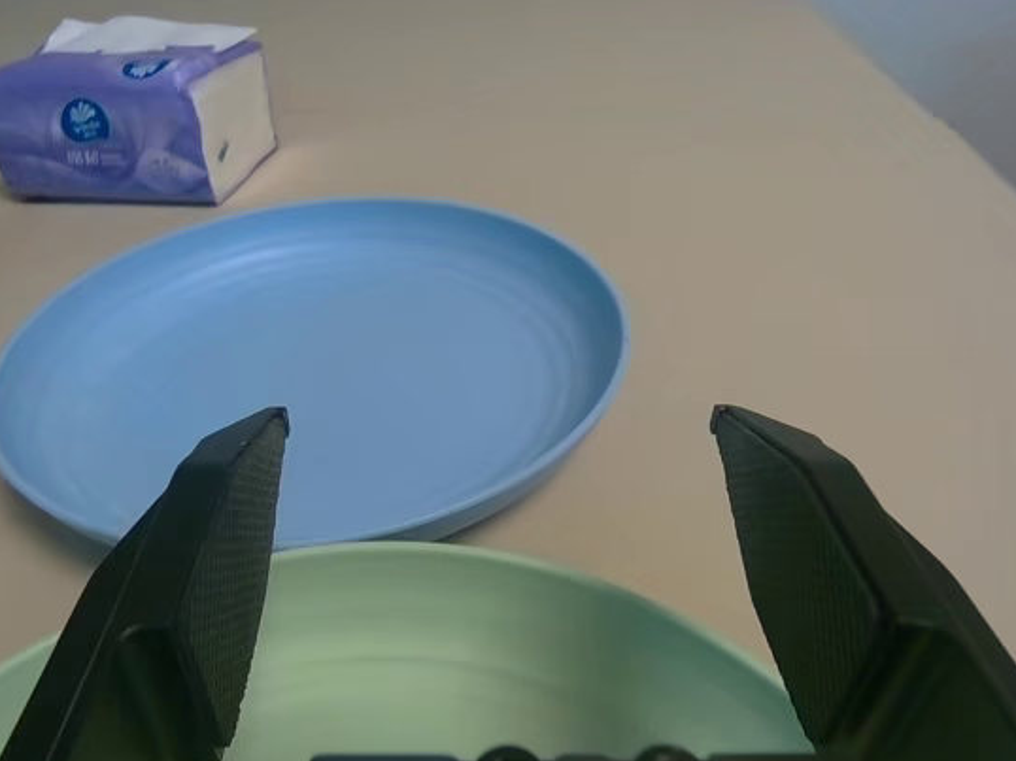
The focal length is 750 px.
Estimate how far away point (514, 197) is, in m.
0.380
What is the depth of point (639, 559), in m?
0.187
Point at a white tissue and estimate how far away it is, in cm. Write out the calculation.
Location: (119, 34)
Endpoints: (51, 33), (252, 33)
Size in the image = 252 - 51 = 201 px
Physical size ~ 11.6 cm
Depth = focal length * physical size / size in the image = 750 * 11.6 / 201 = 43.3 cm
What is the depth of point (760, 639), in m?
0.169
